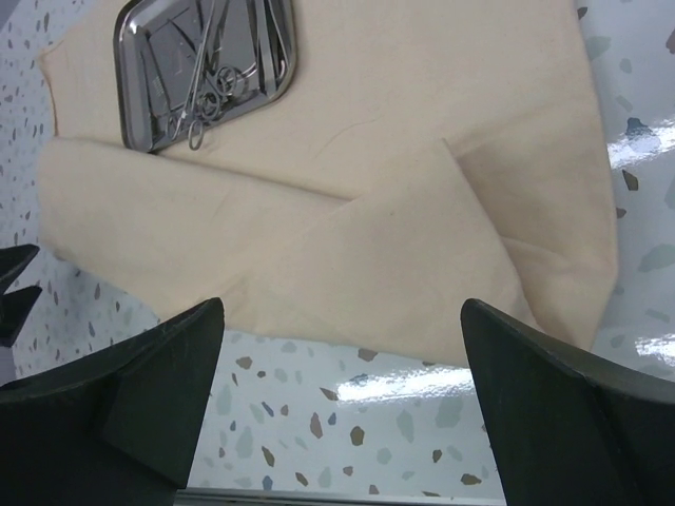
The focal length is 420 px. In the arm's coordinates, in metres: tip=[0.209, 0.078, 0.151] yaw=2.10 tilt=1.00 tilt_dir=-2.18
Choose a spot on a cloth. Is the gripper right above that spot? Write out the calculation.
Cloth: at (425, 173)
Where the gripper would land: (454, 288)
Gap right in the image ≈ -0.018 m
Gap up in the image ≈ 0.071 m
Image right, in the arm's axes = (cos(yaw), sin(yaw)) = (cos(2.10), sin(2.10)) = (-0.505, 0.863)
Image up, in the arm's axes = (-sin(yaw), cos(yaw)) = (-0.863, -0.505)
Move = gap right × image right + gap up × image up = -0.018 × (-0.505, 0.863) + 0.071 × (-0.863, -0.505) = (-0.052, -0.051) m
Goal = tip + move = (0.209, 0.078) + (-0.052, -0.051) = (0.157, 0.027) m
Distance to move = √((-0.052)² + (-0.051)²) = 0.073 m
Lined up (within 0.02 m)? 0.073 ≥ 0.02, so no
